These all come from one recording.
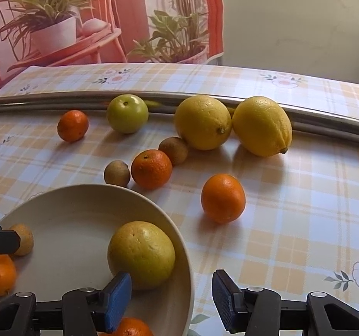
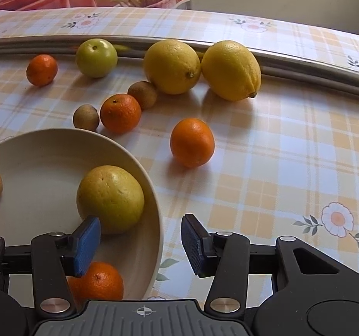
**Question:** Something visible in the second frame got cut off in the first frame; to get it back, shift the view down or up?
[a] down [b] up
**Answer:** [a] down

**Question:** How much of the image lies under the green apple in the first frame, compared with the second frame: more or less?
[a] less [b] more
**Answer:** [a] less

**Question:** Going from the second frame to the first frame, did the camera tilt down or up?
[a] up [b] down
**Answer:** [a] up

